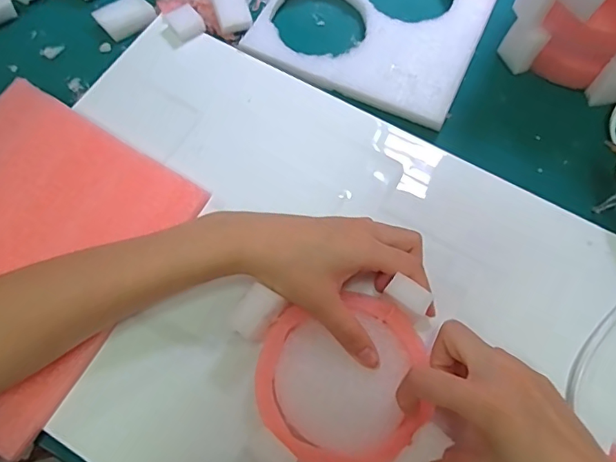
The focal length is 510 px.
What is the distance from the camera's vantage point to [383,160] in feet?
1.237

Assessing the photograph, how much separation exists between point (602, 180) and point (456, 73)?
137mm

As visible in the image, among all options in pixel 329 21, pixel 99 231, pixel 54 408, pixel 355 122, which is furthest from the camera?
pixel 329 21

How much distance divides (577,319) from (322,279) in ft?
0.572

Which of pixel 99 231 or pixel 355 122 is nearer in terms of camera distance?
pixel 99 231

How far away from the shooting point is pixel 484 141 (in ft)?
1.301

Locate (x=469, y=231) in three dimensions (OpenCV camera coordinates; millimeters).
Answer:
(115, 0, 358)

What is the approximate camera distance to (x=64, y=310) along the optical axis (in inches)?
10.67

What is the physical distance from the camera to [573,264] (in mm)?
347

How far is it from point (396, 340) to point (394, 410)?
4.0 cm

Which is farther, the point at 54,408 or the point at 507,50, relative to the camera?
the point at 507,50

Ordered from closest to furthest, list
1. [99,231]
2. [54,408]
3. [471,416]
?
[471,416] → [54,408] → [99,231]

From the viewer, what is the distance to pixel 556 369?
0.317 m

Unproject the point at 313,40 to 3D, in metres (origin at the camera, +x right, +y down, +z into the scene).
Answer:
(0.004, -0.159, 0.415)

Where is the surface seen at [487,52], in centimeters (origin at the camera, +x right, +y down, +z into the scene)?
(15.3, -15.1, 41.9)

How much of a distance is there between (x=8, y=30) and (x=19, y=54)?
28 millimetres

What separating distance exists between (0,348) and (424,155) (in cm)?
29.5

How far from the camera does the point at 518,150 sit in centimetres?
39.4

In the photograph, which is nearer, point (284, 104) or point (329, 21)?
point (284, 104)

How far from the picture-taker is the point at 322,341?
0.309m

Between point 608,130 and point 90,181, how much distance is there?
391mm

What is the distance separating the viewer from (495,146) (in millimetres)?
396

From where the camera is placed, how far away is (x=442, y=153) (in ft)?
1.242
